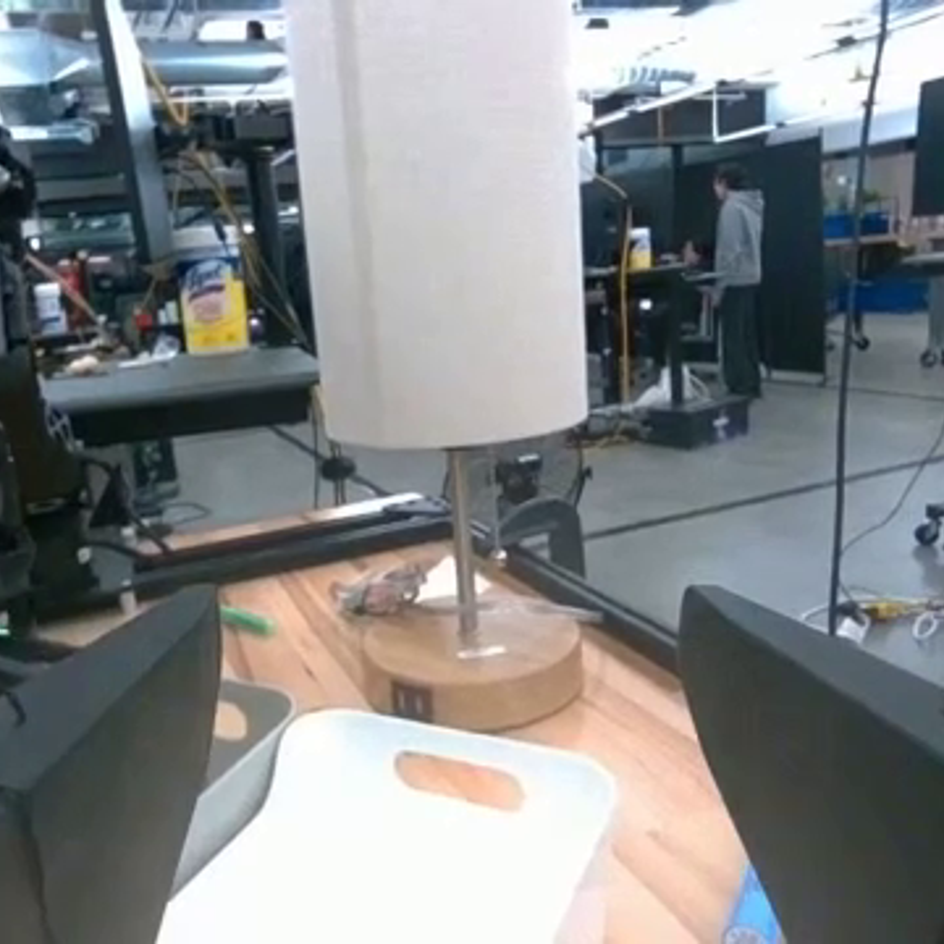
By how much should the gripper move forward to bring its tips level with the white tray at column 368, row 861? 15.2 cm along the approach axis.
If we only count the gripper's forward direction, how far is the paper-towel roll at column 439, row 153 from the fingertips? 32.7 cm forward.
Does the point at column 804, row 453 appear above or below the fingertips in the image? In the image, the point at column 804, row 453 is above the fingertips.
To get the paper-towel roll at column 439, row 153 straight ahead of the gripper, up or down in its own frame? Move up.
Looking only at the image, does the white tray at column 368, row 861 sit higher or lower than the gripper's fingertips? In the image, the white tray at column 368, row 861 appears lower than the gripper's fingertips.
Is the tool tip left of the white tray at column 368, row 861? No
